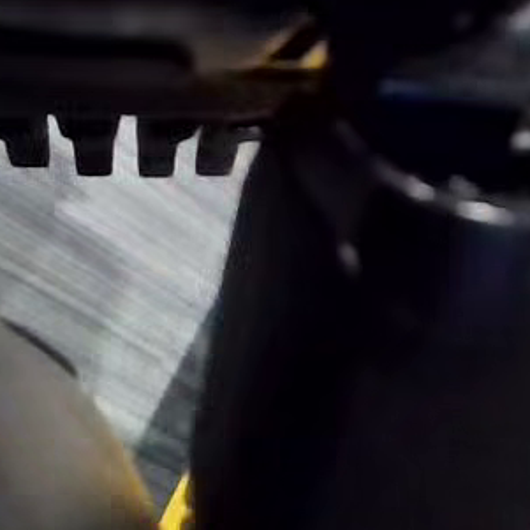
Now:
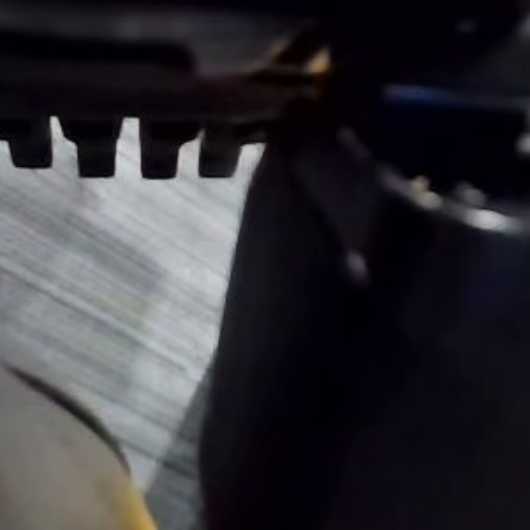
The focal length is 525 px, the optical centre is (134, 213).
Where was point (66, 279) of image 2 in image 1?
[47, 271]
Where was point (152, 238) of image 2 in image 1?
[132, 234]
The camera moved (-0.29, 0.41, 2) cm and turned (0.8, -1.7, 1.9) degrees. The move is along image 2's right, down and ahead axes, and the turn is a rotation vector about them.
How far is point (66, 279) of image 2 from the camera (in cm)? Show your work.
Match in image 1: (47, 271)
Lens distortion: small
Corrected for the turn = (47, 271) rotated by (-0.8, 1.7, -1.9) degrees = (65, 281)
Disparity in y = 281 − 279 = 2 px, too small to triangulate
Estimated depth ≈ 63.3 cm
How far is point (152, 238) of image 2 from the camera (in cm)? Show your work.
Match in image 1: (132, 234)
Lens distortion: small
Corrected for the turn = (132, 234) rotated by (-0.8, 1.7, -1.9) degrees = (148, 241)
Disparity in x = 148 − 152 = -4 px, too small to triangulate
Estimated depth ≈ 67.7 cm
